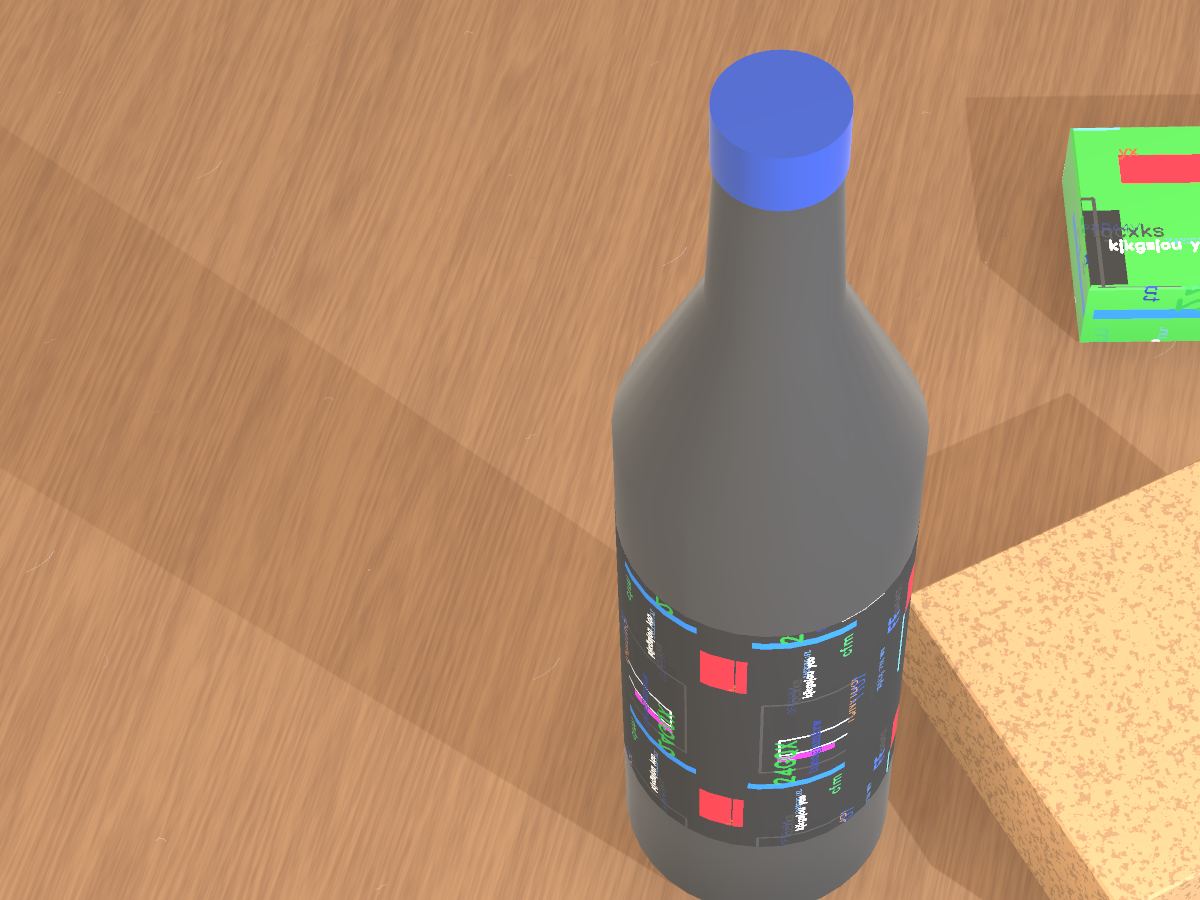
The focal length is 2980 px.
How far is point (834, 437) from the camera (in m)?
0.679
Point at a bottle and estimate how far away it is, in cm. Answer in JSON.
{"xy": [766, 519], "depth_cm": 68.7}
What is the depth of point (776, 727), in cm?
75.8
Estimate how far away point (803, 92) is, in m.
0.621
